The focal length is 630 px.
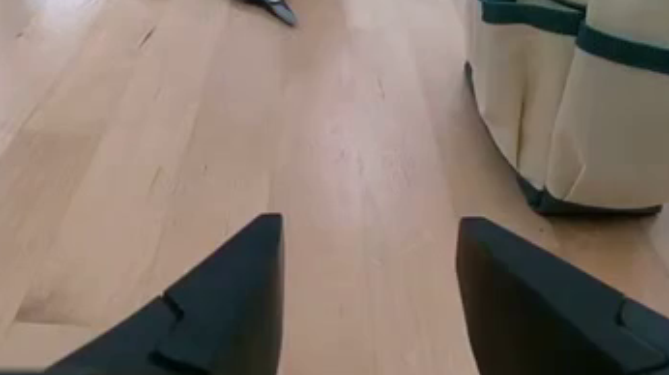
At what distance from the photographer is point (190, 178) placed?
1.059ft

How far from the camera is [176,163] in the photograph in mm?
332

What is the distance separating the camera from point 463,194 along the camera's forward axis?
0.330m

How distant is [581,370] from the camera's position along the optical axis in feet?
0.224

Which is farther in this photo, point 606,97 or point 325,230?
point 325,230

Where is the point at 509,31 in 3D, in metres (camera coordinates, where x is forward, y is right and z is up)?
(0.282, 0.080, 0.071)

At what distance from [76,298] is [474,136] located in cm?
23.5

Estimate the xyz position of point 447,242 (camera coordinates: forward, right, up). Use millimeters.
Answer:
(302, 54, -26)

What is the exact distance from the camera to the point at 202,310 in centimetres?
7.2

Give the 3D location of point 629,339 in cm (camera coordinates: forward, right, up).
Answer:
(6.6, 3.0, -1.6)

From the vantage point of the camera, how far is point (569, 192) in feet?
0.984

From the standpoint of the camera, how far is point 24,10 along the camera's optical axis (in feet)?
1.516

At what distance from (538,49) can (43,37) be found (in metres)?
0.338

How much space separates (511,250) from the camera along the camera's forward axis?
91 mm

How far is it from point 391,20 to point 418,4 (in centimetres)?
4.4

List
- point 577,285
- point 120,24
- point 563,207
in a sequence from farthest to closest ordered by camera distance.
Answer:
point 120,24 → point 563,207 → point 577,285

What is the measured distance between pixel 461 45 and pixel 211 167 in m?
0.232

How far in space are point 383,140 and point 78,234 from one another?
173 mm

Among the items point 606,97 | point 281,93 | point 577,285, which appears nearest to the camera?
point 577,285

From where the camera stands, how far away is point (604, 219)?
0.324 meters

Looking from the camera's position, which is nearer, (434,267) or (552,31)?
(552,31)

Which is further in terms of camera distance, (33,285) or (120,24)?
(120,24)

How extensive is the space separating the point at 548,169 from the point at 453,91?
0.128 meters
